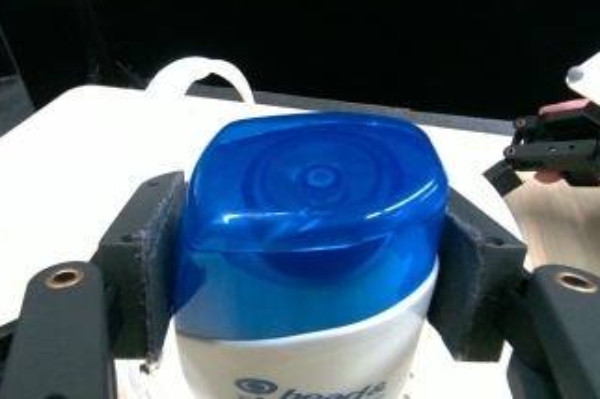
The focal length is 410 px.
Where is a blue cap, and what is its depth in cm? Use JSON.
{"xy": [317, 196], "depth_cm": 7.1}
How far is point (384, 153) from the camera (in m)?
0.078
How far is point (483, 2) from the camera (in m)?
0.973
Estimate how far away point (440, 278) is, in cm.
8.4
